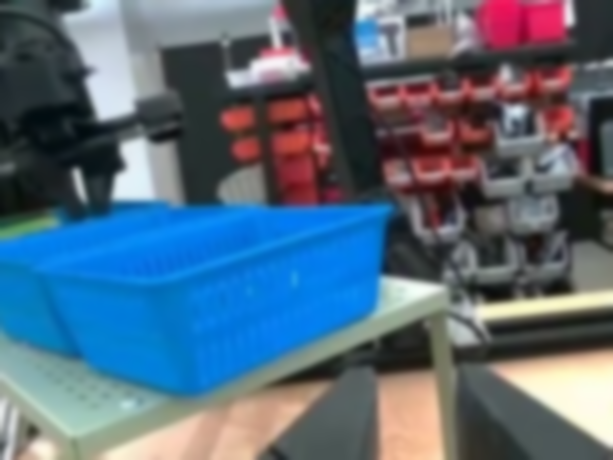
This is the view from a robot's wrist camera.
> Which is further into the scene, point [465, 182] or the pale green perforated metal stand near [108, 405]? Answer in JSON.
{"result": "point [465, 182]"}
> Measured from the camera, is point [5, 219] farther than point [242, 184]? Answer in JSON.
{"result": false}
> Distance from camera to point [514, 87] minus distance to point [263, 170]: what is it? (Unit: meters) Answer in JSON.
{"result_m": -0.57}
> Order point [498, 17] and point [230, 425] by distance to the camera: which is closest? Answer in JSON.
{"result": "point [230, 425]"}
